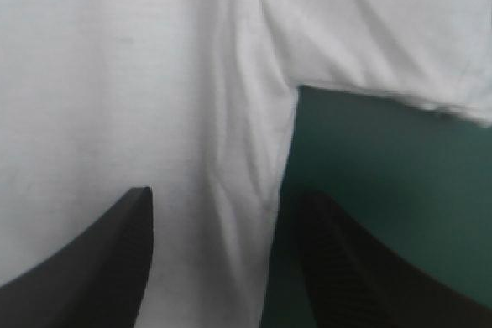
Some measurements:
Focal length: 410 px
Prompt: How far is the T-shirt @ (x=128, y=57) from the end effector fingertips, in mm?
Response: Roughly 57mm.

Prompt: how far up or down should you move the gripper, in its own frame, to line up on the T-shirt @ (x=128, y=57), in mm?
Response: Up: 43mm.

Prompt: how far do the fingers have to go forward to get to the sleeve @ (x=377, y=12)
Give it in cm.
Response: Roughly 2.2cm.

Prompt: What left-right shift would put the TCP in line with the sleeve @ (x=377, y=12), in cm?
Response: Right: 4.4cm.

